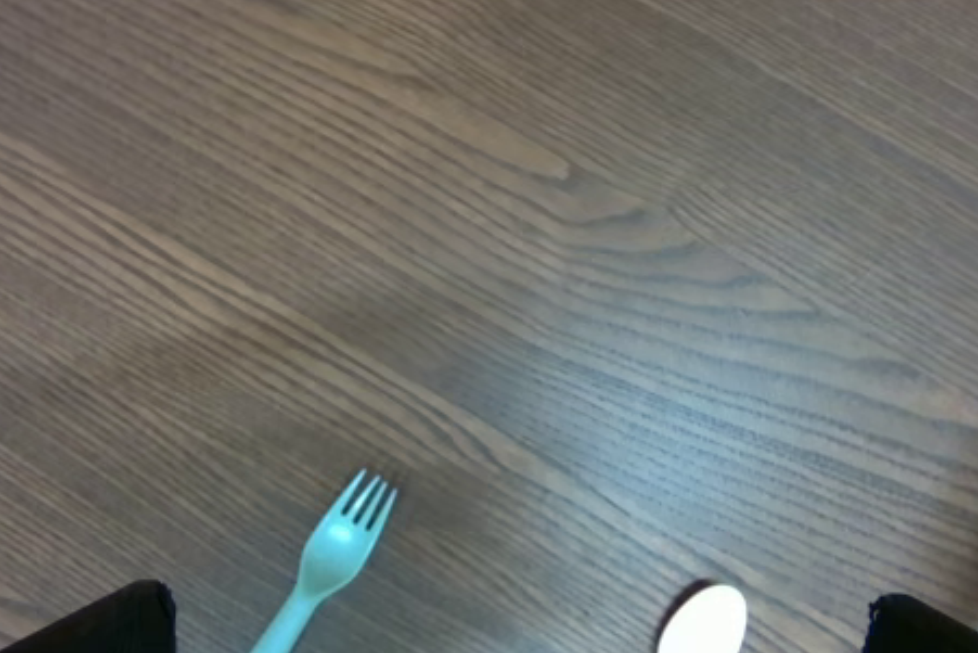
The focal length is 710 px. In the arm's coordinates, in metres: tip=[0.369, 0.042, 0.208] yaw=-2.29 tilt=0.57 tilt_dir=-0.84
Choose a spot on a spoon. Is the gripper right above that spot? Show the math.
Spoon: pixel (703, 634)
Going straight down, the gripper lands at: (484, 500)
Gap right in the image ≈ 0.095 m
Gap up in the image ≈ -0.057 m
Image right, in the arm's axes = (cos(yaw), sin(yaw)) = (cos(-2.29), sin(-2.29)) = (-0.659, -0.752)
Image up, in the arm's axes = (-sin(yaw), cos(yaw)) = (0.752, -0.659)
Move = gap right · image right + gap up · image up = 0.095 · (-0.659, -0.752) + (-0.057) · (0.752, -0.659) = (-0.105, -0.034) m
Goal = tip + move = (0.369, 0.042) + (-0.105, -0.034) = (0.264, 0.008) m
Distance to move = √((-0.105)² + (-0.034)²) = 0.110 m
Lined up (within 0.02 m)? 0.110 ≥ 0.02, so no
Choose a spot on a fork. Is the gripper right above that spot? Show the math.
Fork: pixel (341, 541)
Going straight down, the gripper lands at: (484, 500)
Gap right in the image ≈ -0.061 m
Gap up in the image ≈ -0.017 m
Image right, in the arm's axes = (cos(yaw), sin(yaw)) = (cos(-2.29), sin(-2.29)) = (-0.659, -0.752)
Image up, in the arm's axes = (-sin(yaw), cos(yaw)) = (0.752, -0.659)
Move = gap right · image right + gap up · image up = -0.061 · (-0.659, -0.752) + (-0.017) · (0.752, -0.659) = (0.027, 0.057) m
Goal = tip + move = (0.369, 0.042) + (0.027, 0.057) = (0.396, 0.099) m
Distance to move = √(0.027² + 0.057²) = 0.063 m
Lined up (within 0.02 m)? 0.063 ≥ 0.02, so no
